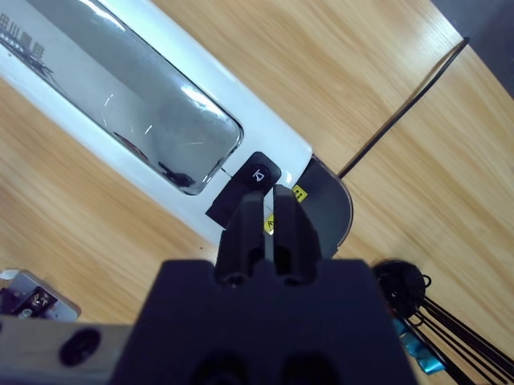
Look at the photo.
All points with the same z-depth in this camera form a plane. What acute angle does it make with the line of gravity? approx. 84 deg
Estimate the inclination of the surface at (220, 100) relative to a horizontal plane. approx. 10 deg
